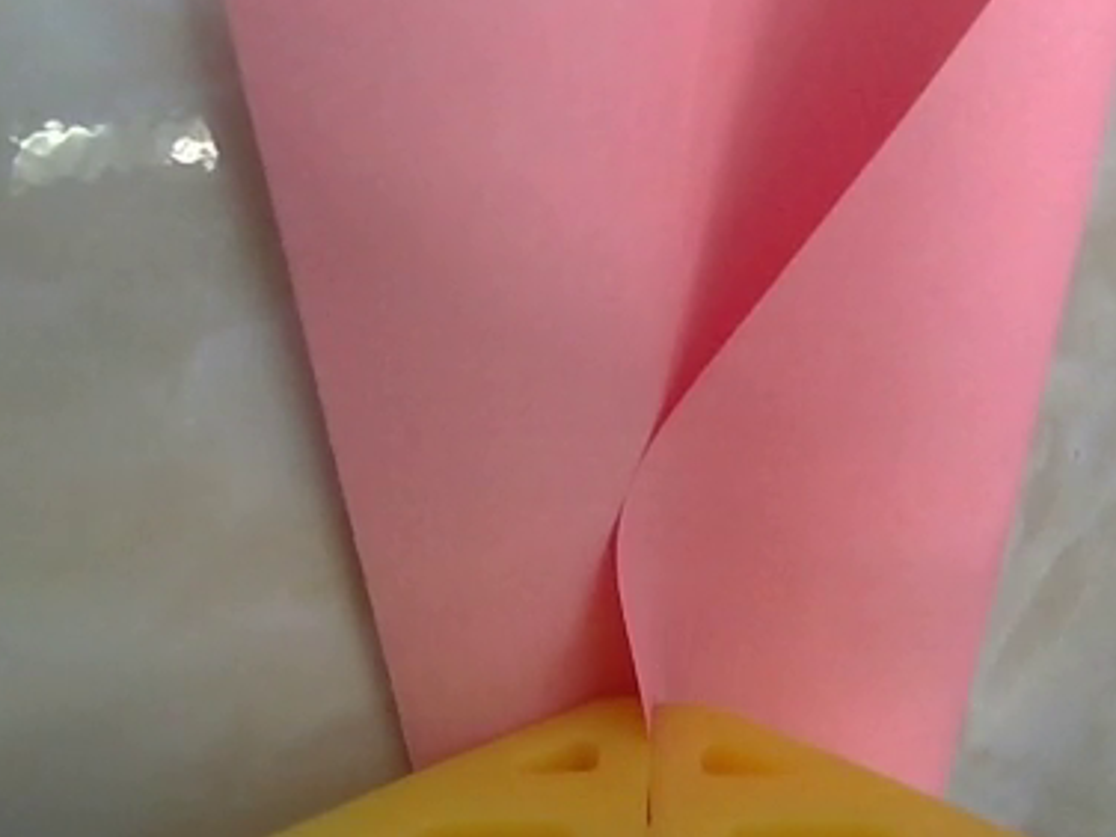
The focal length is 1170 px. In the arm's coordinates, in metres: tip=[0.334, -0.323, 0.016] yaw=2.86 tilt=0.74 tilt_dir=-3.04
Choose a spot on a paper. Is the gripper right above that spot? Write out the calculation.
Paper: pixel (681, 203)
Where the gripper would land: (646, 754)
Gap right in the image ≈ 0.000 m
Gap up in the image ≈ 0.045 m
Image right, in the arm's axes = (cos(yaw), sin(yaw)) = (cos(2.86), sin(2.86)) = (-0.961, 0.278)
Image up, in the arm's axes = (-sin(yaw), cos(yaw)) = (-0.278, -0.961)
Move = gap right * image right + gap up * image up = 0.000 * (-0.961, 0.278) + 0.045 * (-0.278, -0.961) = (-0.013, -0.043) m
Goal = tip + move = (0.334, -0.323) + (-0.013, -0.043) = (0.321, -0.366) m
Length of the move = sqrt((-0.013)^2 + (-0.043)^2) = 0.045 m
Lined up (within 0.02 m)? 0.045 >= 0.02, so no
